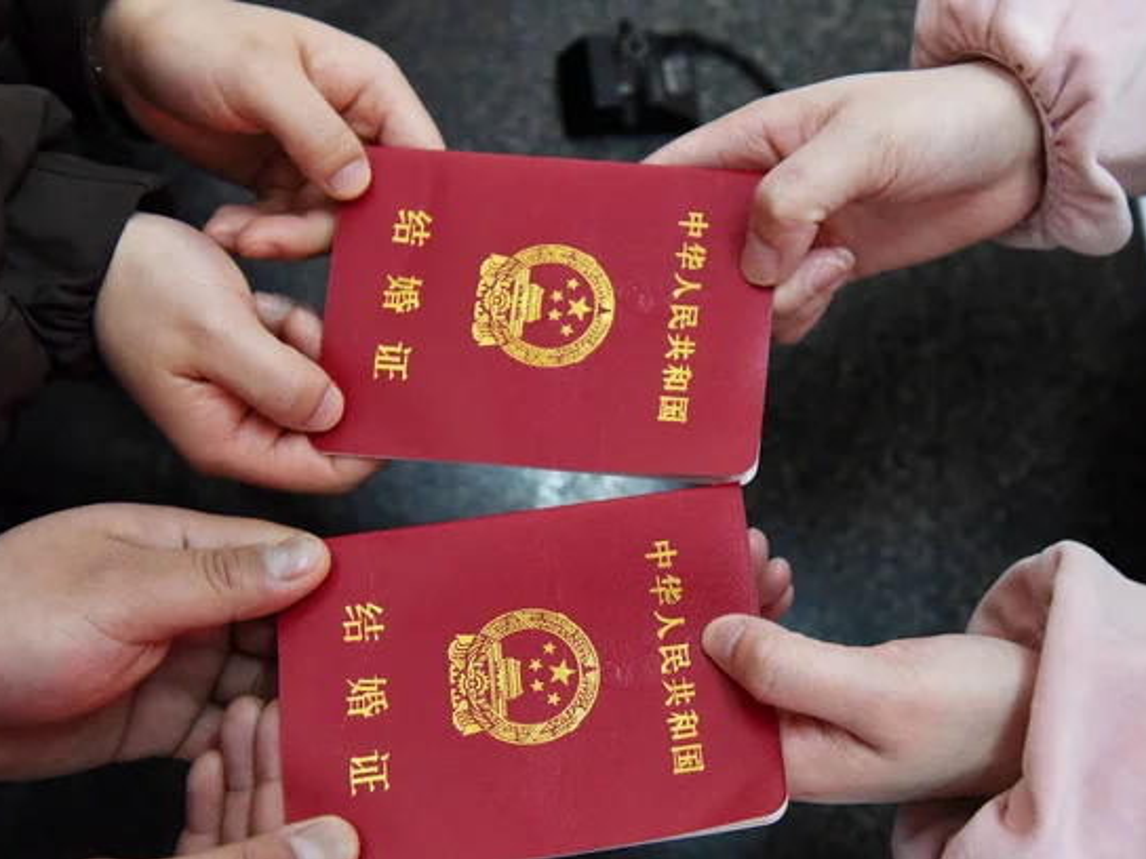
Q: The point at <717, 140> to the red marriage certificate booklet at pixel <529, 687>, how far?
A: 165 millimetres.
Q: Give me the depth of the red marriage certificate booklet at pixel <529, 687>.
A: 425 millimetres.
Q: From where this photo was taken, how far away is the point at <555, 91>?
A: 541 millimetres.
Q: Quick one: depth of the point at <453, 283>?
A: 452 millimetres.
